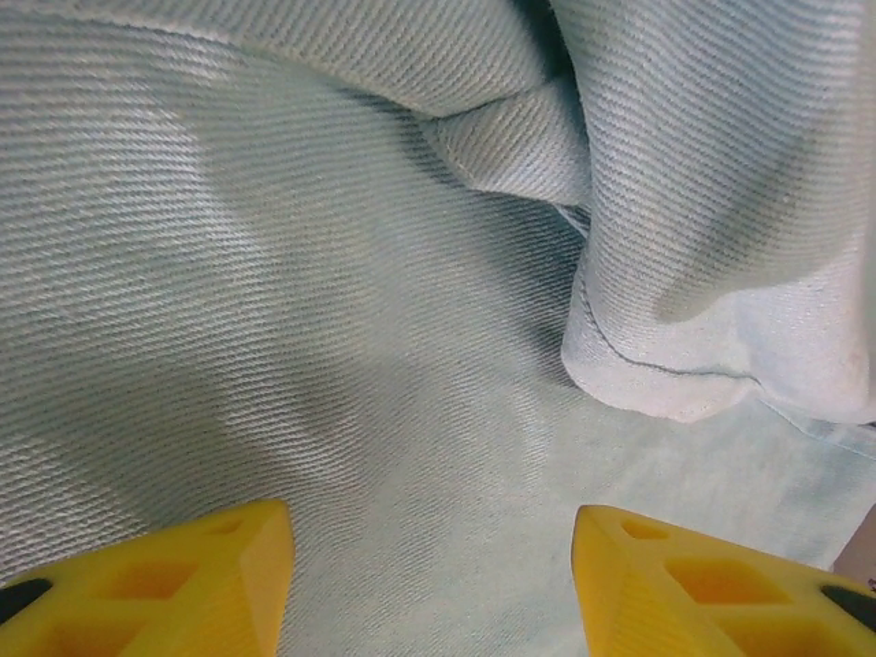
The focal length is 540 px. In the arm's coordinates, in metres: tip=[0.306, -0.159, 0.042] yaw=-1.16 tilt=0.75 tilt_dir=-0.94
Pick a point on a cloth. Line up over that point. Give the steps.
Cloth: pixel (271, 293)
Spot straight below the gripper: (342, 464)
Offset right in the picture ≈ -0.012 m
Offset up in the picture ≈ 0.039 m
Picture right, in the arm's axes = (cos(yaw), sin(yaw)) = (cos(-1.16), sin(-1.16)) = (0.399, -0.917)
Picture up, in the arm's axes = (-sin(yaw), cos(yaw)) = (0.917, 0.399)
Move = offset right × picture right + offset up × picture up = -0.012 × (0.399, -0.917) + 0.039 × (0.917, 0.399) = (0.031, 0.027) m
Goal = tip + move = (0.306, -0.159) + (0.031, 0.027) = (0.337, -0.132) m
Length of the move = √(0.031² + 0.027²) = 0.041 m
Lined up before the move (within 0.02 m)? 0.041 ≥ 0.02, so no
